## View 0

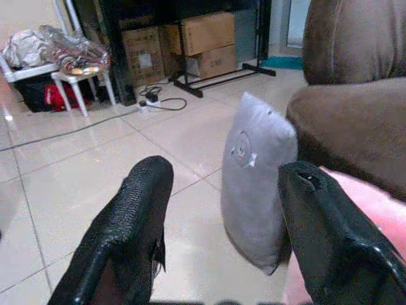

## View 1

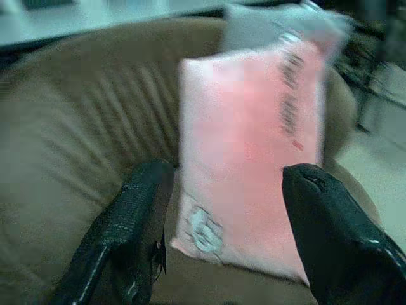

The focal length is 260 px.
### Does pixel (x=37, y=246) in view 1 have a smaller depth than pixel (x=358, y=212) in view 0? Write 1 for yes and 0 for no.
0

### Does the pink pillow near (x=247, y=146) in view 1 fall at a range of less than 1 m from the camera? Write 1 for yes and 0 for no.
1

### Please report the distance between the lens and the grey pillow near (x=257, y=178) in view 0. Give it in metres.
0.537 m

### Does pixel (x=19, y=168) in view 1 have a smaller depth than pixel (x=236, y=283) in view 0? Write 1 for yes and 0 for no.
1

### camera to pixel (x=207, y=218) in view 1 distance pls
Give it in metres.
0.466 m

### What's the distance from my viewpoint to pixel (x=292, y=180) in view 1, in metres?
0.091 m

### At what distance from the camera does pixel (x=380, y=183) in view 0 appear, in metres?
0.406 m

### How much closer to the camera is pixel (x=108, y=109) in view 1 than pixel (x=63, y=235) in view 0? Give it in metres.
0.222 m

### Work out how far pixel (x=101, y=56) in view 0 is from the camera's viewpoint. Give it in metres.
1.408 m

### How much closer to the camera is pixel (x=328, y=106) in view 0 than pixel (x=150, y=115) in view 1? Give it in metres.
0.098 m

